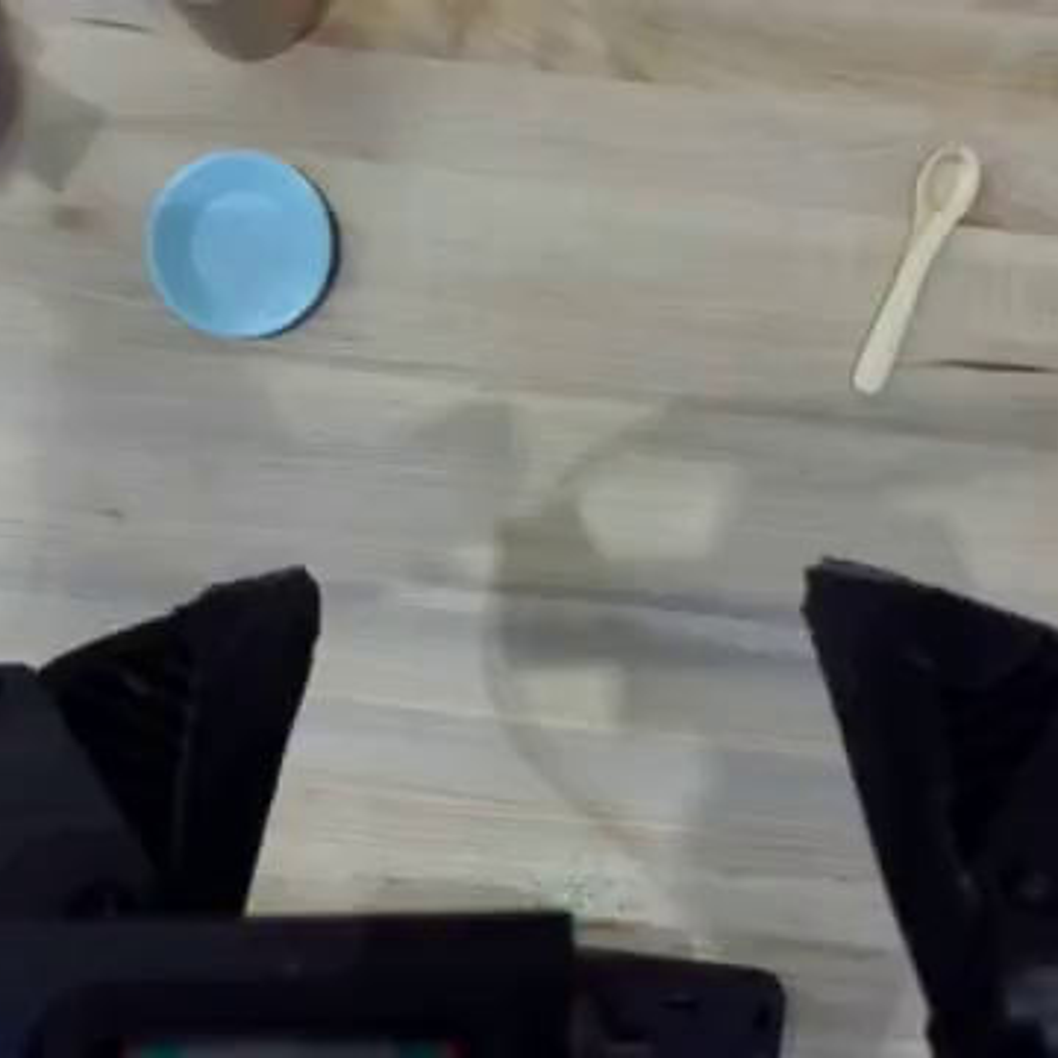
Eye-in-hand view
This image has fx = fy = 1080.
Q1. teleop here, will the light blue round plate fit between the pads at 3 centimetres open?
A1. No.

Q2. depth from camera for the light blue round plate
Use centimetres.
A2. 46.3 centimetres.

